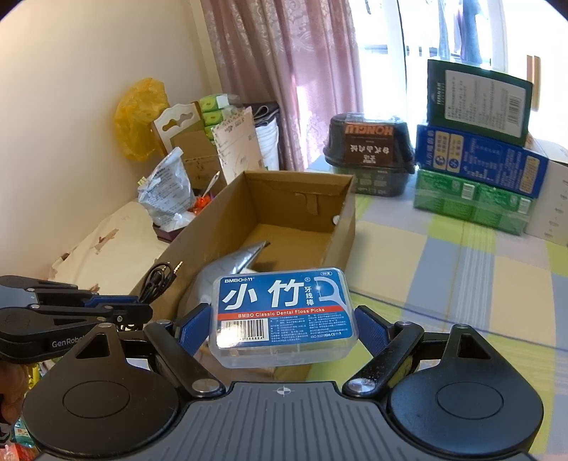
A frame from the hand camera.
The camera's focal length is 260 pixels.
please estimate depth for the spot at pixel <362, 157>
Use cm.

Approx. 50.5 centimetres

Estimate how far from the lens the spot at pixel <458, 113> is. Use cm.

Approx. 34.2 centimetres

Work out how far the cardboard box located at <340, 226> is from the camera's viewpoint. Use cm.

Approx. 33.3 centimetres

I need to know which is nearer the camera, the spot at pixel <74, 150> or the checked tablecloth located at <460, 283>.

The checked tablecloth located at <460, 283>

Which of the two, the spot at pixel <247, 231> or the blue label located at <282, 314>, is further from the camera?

The spot at pixel <247, 231>

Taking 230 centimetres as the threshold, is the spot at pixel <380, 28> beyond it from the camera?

No

